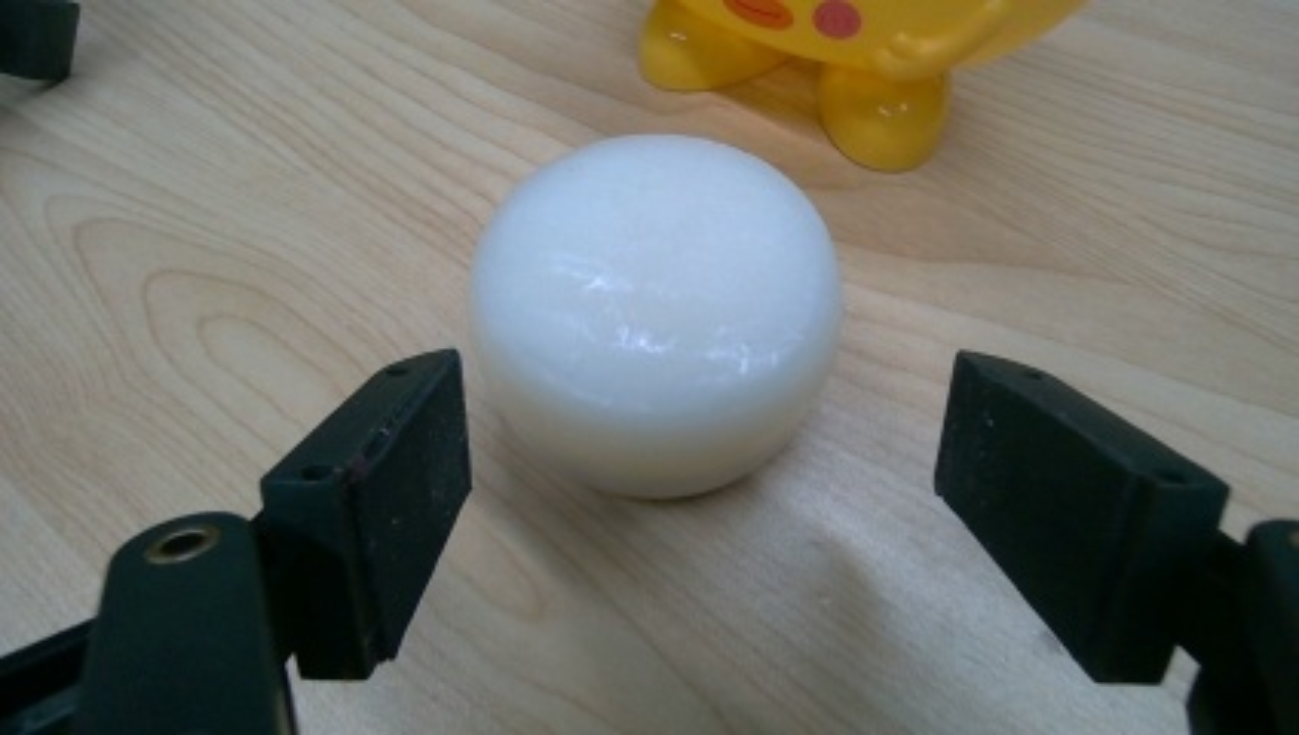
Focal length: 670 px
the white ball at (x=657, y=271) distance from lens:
11 cm
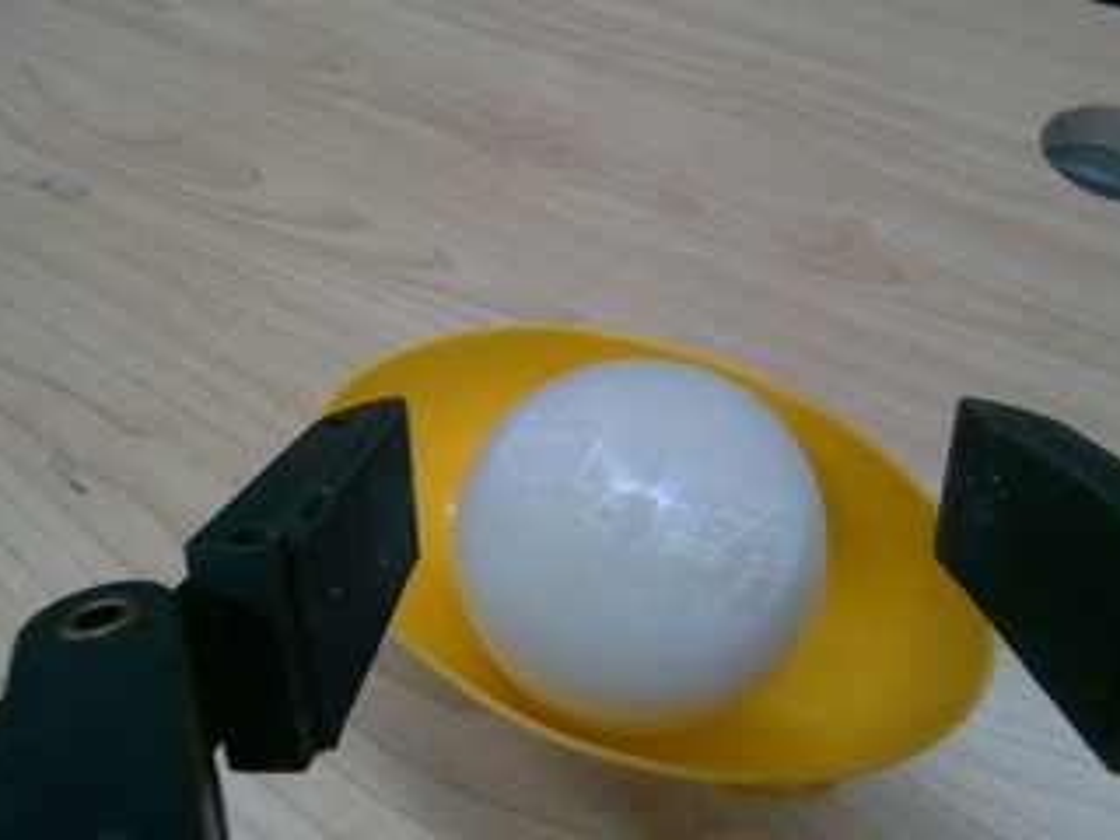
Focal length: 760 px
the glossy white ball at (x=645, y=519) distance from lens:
12 cm
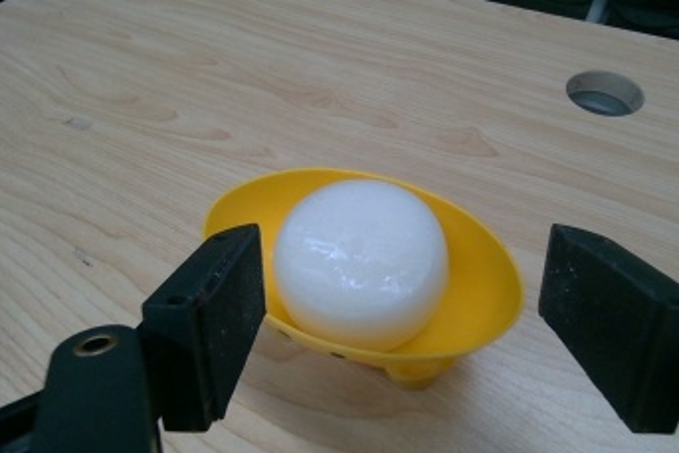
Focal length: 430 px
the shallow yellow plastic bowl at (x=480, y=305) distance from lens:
16 cm
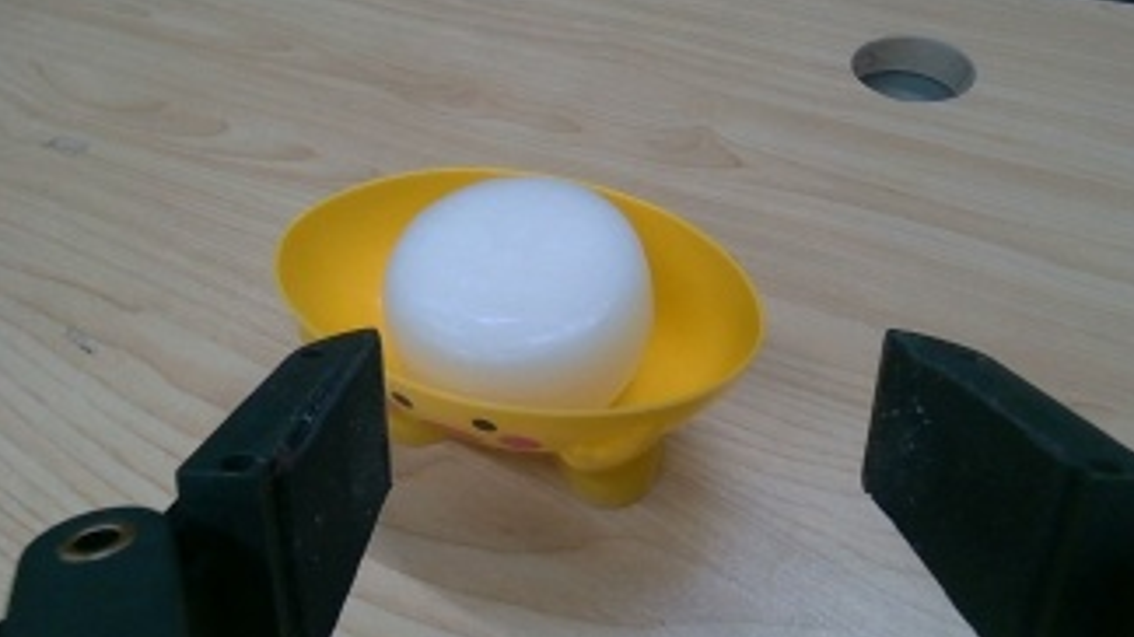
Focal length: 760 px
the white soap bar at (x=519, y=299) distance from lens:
17 cm
